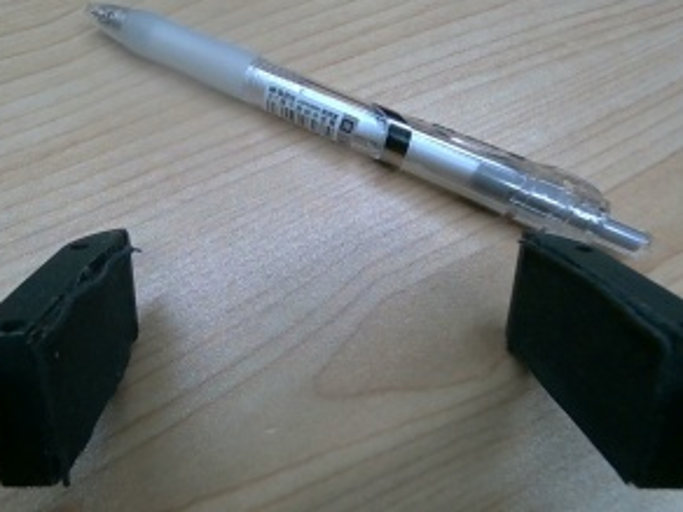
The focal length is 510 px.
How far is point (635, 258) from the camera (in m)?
0.11
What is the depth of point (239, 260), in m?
0.11
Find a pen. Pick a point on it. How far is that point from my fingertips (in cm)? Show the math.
Where the fingertips would meet: at (317, 265), depth ≈ 11.4 cm
Pen: at (529, 190), depth ≈ 11.1 cm
Forward = object depth − fingertip depth = 11.1 − 11.4 = -0.3 cm
Right of the fingertips ≈ 4.7 cm
Down from the fingertips ≈ -1.7 cm
Straight-line distance = √(forward² + right² + down²) = √((-0.3)² + 4.7² + (-1.7)²) = 5.0 cm
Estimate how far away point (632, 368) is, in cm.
6.4
